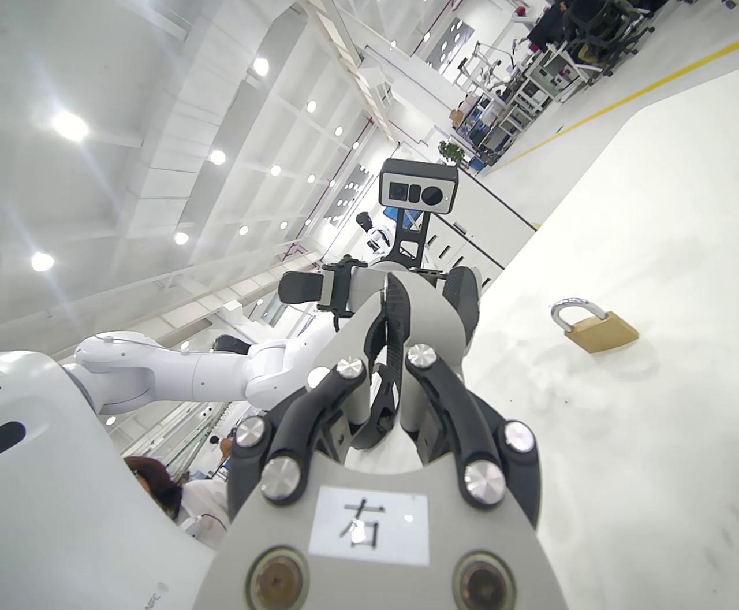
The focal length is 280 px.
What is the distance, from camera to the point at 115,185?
2.955 metres

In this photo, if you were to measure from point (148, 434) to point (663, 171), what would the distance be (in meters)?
6.023

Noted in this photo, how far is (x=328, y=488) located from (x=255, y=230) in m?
5.851

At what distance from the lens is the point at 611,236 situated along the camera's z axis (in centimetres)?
32.0

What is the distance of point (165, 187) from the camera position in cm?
329.8

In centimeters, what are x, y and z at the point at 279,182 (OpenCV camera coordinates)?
(-180.4, -197.8, 503.2)

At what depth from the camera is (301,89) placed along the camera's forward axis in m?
4.137

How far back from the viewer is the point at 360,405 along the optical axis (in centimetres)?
8.9

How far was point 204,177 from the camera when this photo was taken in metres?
3.717

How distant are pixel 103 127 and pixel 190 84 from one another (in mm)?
1002

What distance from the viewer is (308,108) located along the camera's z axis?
4506mm

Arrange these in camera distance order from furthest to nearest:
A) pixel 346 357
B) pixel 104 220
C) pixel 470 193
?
pixel 104 220 → pixel 470 193 → pixel 346 357

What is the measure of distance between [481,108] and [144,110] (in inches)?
193.22

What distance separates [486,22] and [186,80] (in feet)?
17.212

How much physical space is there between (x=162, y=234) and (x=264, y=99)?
2325mm

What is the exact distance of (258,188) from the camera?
468.4cm

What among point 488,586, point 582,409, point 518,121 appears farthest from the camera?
point 518,121

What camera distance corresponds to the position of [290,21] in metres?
3.281

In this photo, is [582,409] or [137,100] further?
[137,100]

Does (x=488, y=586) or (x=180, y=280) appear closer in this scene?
(x=488, y=586)

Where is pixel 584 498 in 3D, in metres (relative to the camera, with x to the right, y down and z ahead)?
(0.136, 0.138, 0.175)

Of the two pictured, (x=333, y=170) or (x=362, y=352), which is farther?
(x=333, y=170)

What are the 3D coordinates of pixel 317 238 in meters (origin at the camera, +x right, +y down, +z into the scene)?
(-1.355, -1.191, 6.307)
